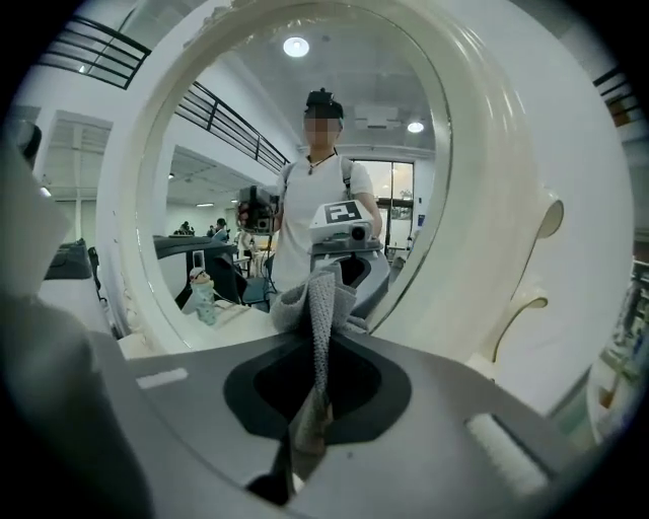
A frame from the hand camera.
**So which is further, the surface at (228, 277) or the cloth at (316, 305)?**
The surface at (228, 277) is further.

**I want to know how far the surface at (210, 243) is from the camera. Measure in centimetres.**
It's 85.0 centimetres away.

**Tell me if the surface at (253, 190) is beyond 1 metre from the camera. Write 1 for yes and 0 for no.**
0

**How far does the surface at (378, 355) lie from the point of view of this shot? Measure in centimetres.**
Close to 6.8 centimetres.

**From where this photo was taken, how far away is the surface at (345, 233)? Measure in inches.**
The camera is 7.9 inches from the surface at (345, 233).

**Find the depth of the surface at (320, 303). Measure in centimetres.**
The camera is 9.5 centimetres from the surface at (320, 303).

